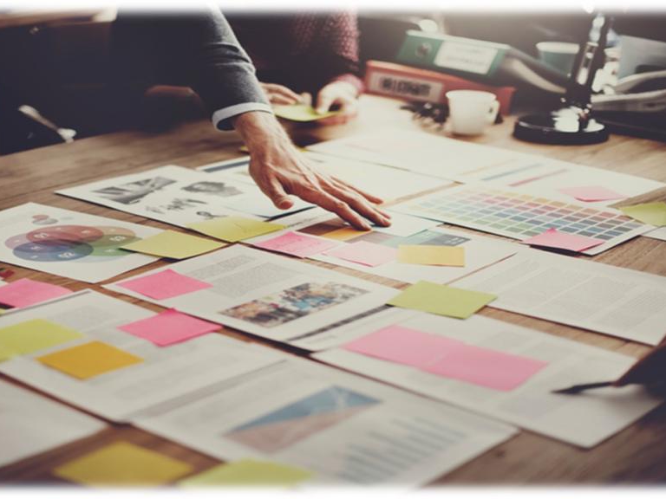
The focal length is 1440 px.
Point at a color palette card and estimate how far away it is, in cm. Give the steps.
Location: (523, 215)
Endpoints: (391, 208), (649, 229)
Apparent size = √((649 - 391)² + (229 - 208)²) = 259 px
Real size ≈ 29.7 cm
Depth = focal length × real size / apparent size = 1440 × 29.7 / 259 = 165.1 cm
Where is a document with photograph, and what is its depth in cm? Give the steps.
Location: (329, 427)
Endpoints: (140, 417), (512, 435)
Apparent size = √((512 - 140)² + (435 - 417)²) = 372 px
Real size ≈ 31.1 cm
Depth = focal length × real size / apparent size = 1440 × 31.1 / 372 = 120.4 cm
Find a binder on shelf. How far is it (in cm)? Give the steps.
Location: (423, 83)
Endpoints: (365, 76), (511, 96)
Apparent size = √((511 - 365)² + (96 - 76)²) = 147 px
Real size ≈ 22.8 cm
Depth = focal length × real size / apparent size = 1440 × 22.8 / 147 = 223.3 cm
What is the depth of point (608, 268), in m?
1.494
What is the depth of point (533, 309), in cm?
139.0
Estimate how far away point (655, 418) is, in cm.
121.8
